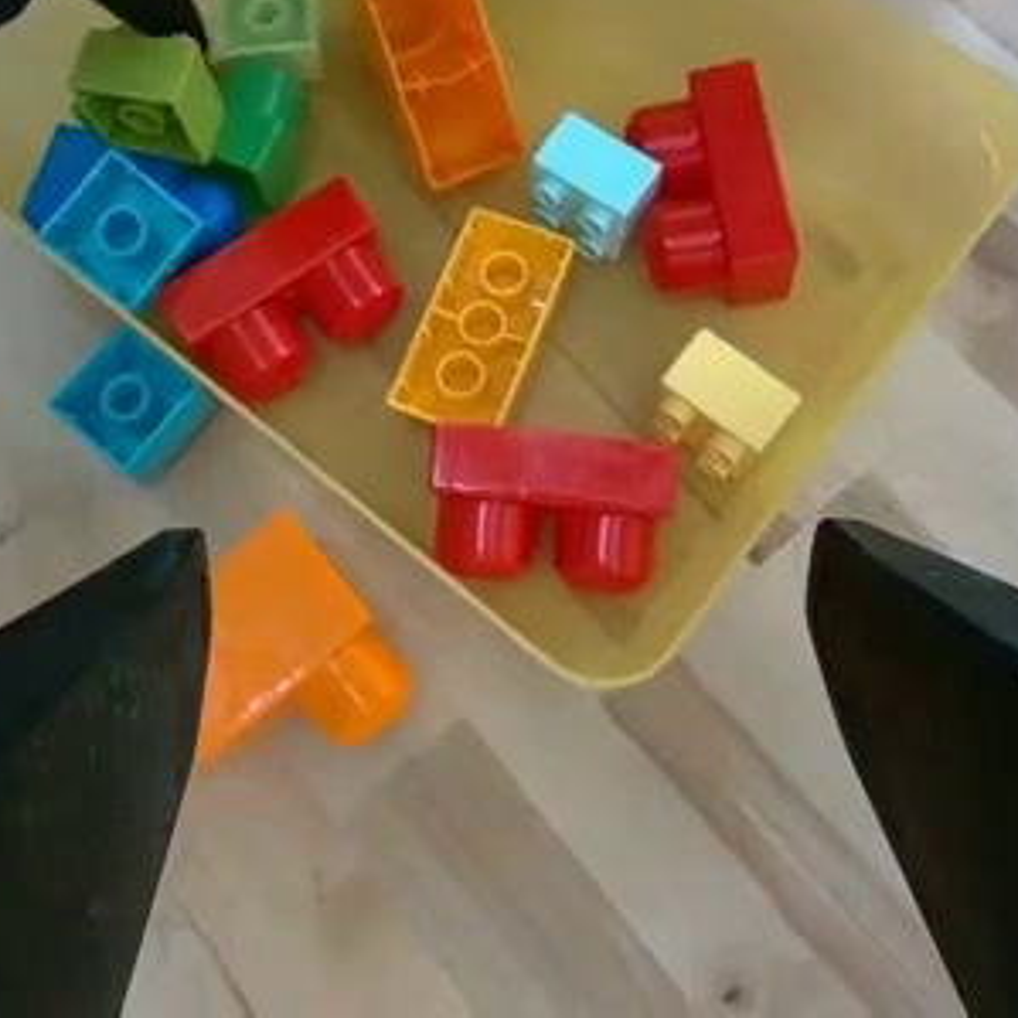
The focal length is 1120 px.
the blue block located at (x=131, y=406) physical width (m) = 0.04
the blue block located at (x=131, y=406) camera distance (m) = 0.32
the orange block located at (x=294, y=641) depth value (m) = 0.28
